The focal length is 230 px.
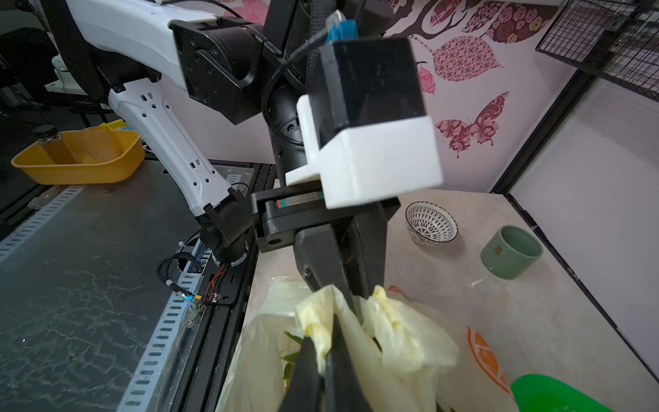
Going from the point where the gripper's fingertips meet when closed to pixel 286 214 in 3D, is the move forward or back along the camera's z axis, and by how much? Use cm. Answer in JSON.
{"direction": "forward", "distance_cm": 3.5}

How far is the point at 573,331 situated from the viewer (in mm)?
438

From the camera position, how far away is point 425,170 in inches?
2.64

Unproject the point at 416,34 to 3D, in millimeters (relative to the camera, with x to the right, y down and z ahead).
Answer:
(209, -334, 506)

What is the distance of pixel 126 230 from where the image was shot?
19.93 inches

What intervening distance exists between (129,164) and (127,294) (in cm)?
34.5

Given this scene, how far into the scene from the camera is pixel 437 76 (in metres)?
0.556

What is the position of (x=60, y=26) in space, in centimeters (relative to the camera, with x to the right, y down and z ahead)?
(-28.3, -17.3, 24.9)

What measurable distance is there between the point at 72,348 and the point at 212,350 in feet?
0.686

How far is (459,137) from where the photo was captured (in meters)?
0.651

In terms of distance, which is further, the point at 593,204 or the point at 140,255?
the point at 593,204

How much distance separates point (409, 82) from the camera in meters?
0.068

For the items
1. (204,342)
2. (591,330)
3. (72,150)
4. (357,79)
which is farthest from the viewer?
(72,150)

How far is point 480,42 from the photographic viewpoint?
51.1cm

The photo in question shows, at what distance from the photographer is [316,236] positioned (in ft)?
0.415

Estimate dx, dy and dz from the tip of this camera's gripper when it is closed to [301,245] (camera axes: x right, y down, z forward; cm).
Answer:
(-1.2, -2.6, 3.0)

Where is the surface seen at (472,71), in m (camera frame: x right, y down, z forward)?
(0.359, -0.279, 0.548)

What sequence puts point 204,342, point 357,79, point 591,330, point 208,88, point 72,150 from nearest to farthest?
point 357,79 < point 208,88 < point 204,342 < point 591,330 < point 72,150

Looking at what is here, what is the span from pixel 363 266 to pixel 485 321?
0.458 m

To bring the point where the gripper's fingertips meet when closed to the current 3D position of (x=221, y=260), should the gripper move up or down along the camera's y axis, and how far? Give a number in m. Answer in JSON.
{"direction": "down", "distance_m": 0.062}

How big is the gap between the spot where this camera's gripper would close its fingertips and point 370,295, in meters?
0.041

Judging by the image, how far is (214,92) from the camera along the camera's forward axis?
19.5 centimetres

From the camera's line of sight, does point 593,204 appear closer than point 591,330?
No

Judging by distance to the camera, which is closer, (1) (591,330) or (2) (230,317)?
(2) (230,317)

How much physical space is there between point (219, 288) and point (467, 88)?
703mm

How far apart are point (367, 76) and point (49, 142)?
2.852 ft

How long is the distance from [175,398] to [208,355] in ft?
0.187
